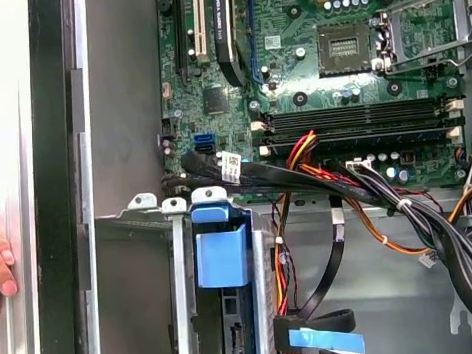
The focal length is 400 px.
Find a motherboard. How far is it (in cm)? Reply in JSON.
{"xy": [266, 67], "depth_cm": 32.1}
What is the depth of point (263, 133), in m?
0.322
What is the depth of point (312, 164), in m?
0.311
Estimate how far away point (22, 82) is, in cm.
38.8
